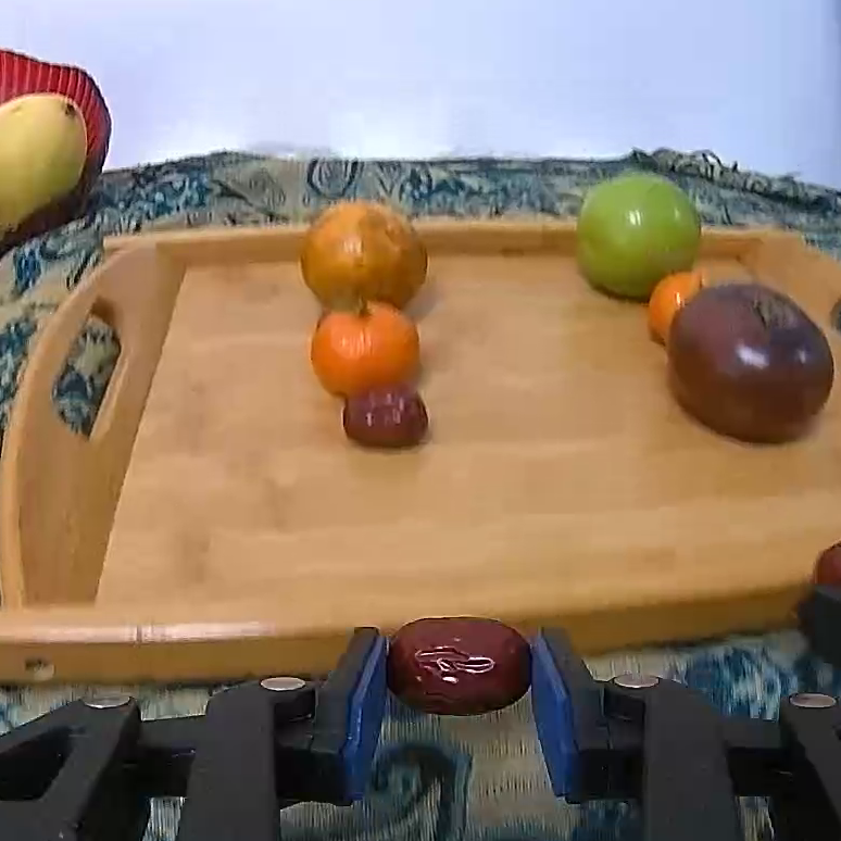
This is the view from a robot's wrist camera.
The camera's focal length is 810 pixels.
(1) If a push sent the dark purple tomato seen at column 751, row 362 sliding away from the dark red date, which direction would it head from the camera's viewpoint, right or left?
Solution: Right
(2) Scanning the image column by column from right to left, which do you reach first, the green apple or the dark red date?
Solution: The green apple
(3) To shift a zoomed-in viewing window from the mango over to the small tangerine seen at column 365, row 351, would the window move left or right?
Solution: Right
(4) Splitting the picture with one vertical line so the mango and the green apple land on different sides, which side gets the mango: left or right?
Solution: Left
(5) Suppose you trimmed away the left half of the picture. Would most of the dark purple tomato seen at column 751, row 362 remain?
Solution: Yes
